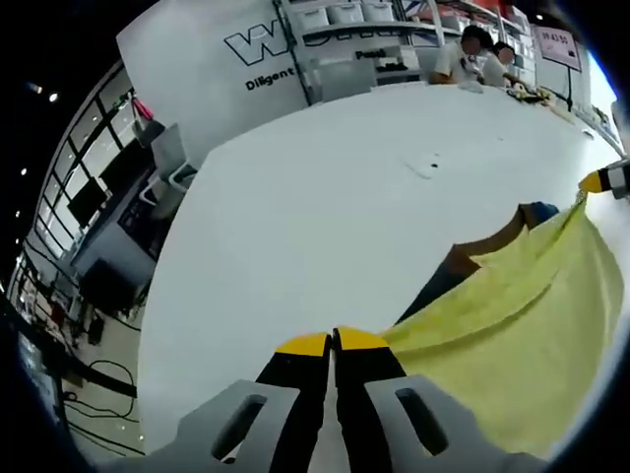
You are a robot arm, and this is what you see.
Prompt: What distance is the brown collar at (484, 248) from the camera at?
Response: Around 15.3 centimetres.

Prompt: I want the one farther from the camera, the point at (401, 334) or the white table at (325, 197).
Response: The white table at (325, 197).

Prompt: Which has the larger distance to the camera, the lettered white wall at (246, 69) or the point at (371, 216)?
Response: The lettered white wall at (246, 69).

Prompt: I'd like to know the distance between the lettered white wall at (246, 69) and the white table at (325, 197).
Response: Around 228.9 centimetres.

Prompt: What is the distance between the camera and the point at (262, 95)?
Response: Around 181.9 centimetres.

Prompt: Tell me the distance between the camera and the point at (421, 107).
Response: Around 44.0 centimetres.

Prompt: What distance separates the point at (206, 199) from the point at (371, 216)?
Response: Around 33.8 centimetres.

